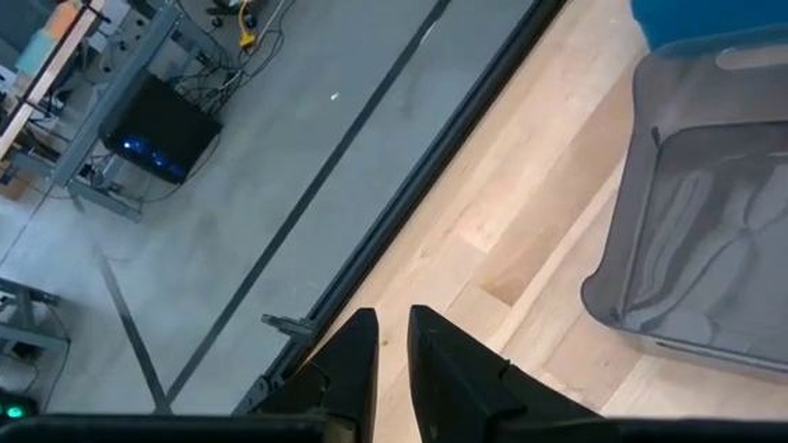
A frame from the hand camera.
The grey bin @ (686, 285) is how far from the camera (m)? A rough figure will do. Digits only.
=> 0.30
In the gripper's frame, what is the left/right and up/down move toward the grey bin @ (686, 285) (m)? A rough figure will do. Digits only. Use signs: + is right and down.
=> (0.22, 0.07)
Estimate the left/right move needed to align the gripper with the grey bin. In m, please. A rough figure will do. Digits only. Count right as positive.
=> 0.22
